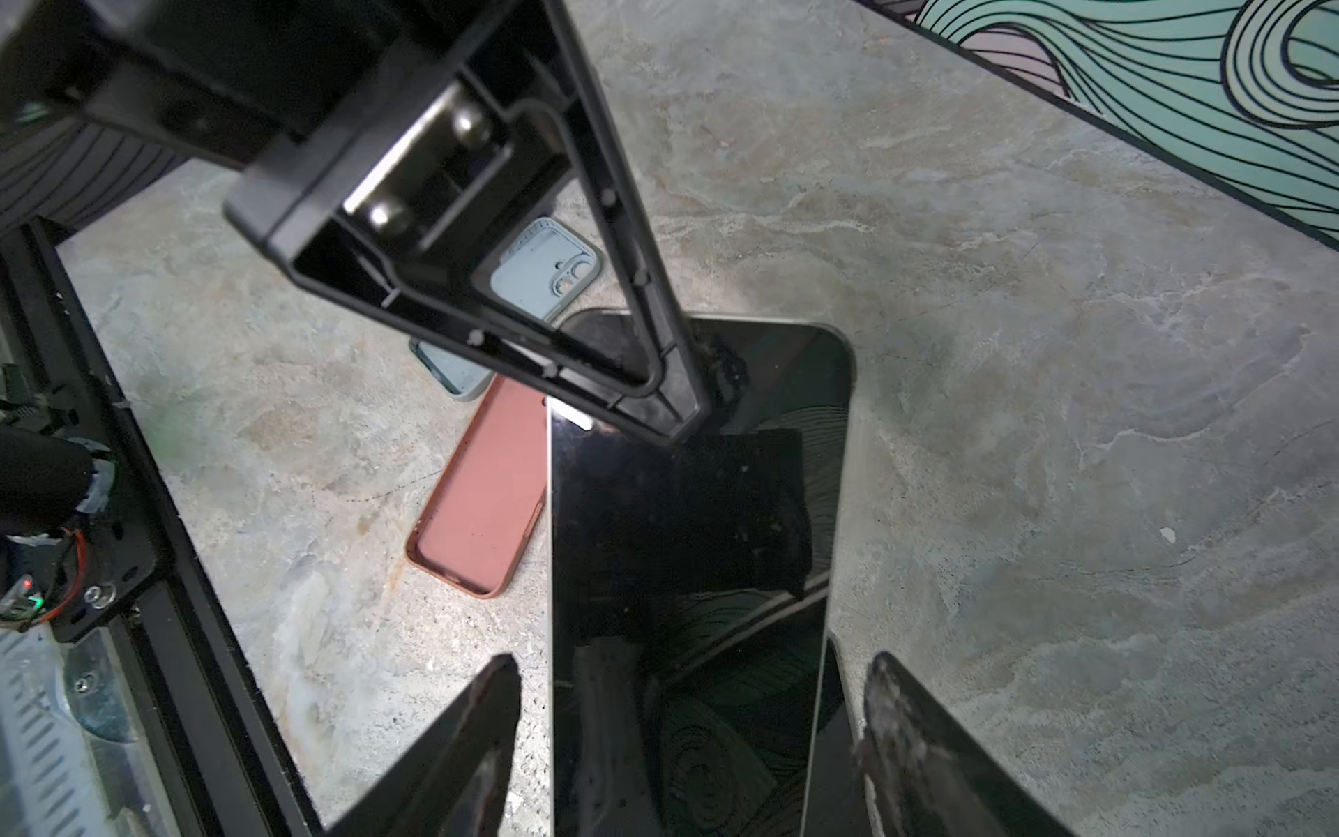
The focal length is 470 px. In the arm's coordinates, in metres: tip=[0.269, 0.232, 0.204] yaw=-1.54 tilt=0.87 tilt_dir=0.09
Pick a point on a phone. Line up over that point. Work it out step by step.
Phone: pixel (689, 543)
Where the gripper would land: (690, 669)
Gap right in the picture ≈ 0.002 m
Gap up in the picture ≈ 0.026 m
Picture right, in the arm's axes = (cos(yaw), sin(yaw)) = (cos(-1.54), sin(-1.54)) = (0.031, -1.000)
Picture up, in the arm's axes = (-sin(yaw), cos(yaw)) = (1.000, 0.031)
Move = gap right · picture right + gap up · picture up = 0.002 · (0.031, -1.000) + 0.026 · (1.000, 0.031) = (0.026, -0.001) m
New position = tip + move = (0.269, 0.232) + (0.026, -0.001) = (0.295, 0.231) m
Length of the move = √(0.026² + (-0.001)²) = 0.026 m
Lined up before moving (within 0.02 m)? 0.026 ≥ 0.02, so no
